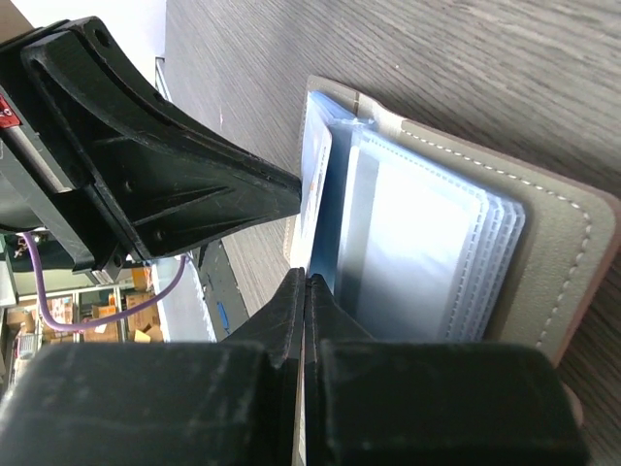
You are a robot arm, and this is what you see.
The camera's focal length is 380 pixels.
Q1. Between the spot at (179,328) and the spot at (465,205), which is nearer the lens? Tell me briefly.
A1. It's the spot at (465,205).

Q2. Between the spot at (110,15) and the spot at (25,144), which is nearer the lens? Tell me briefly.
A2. It's the spot at (25,144).

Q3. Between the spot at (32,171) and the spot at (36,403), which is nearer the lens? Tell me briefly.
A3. It's the spot at (36,403).

